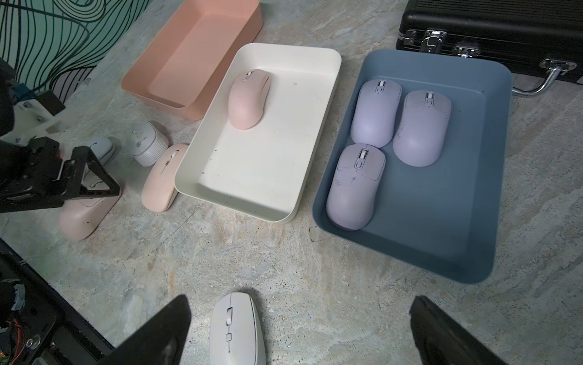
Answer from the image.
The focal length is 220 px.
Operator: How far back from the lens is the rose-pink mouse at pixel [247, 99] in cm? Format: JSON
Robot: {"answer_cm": 35.9}
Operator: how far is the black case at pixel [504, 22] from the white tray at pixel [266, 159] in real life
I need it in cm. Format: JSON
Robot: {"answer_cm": 36.0}
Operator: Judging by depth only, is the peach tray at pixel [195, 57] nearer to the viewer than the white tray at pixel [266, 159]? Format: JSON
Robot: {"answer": false}
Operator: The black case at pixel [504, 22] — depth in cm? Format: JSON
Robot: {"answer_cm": 28.0}
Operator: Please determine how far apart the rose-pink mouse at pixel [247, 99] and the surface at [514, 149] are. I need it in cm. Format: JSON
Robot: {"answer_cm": 37.8}
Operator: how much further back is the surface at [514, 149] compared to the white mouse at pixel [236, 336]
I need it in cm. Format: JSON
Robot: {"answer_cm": 3.7}
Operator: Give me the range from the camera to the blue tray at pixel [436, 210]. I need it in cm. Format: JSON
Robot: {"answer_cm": 27.3}
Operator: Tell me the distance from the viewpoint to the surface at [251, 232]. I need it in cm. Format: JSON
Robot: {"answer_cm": 31.3}
